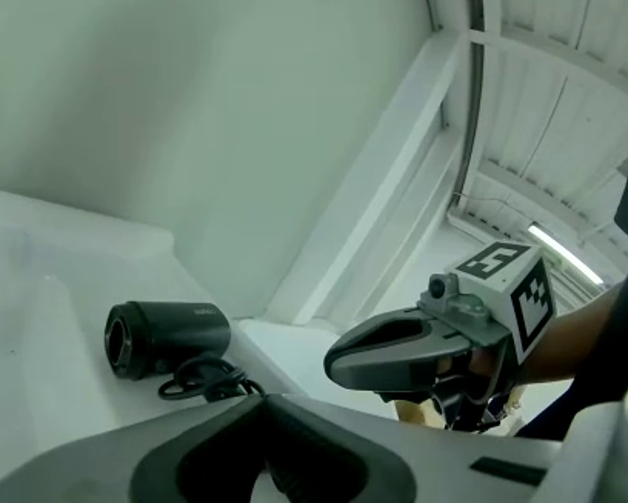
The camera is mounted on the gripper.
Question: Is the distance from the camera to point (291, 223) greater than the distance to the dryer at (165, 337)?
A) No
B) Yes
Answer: B)

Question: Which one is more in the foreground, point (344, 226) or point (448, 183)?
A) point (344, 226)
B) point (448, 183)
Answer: A)

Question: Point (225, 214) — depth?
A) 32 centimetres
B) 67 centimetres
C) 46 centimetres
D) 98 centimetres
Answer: B)

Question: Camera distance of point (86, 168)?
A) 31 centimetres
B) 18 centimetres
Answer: A)

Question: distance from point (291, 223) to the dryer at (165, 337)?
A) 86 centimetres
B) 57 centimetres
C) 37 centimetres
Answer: A)

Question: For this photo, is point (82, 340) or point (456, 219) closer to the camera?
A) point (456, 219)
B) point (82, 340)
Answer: B)

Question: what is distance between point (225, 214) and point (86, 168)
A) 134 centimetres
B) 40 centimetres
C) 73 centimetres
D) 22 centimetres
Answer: B)

